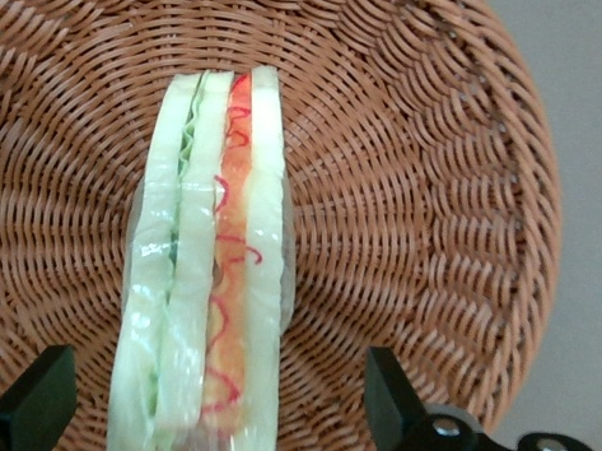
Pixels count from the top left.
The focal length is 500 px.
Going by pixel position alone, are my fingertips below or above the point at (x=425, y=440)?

The fingertips appear above the point at (x=425, y=440) in the image.

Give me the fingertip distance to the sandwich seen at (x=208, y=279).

That's about 3.1 cm.

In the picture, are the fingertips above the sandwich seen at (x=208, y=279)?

No.

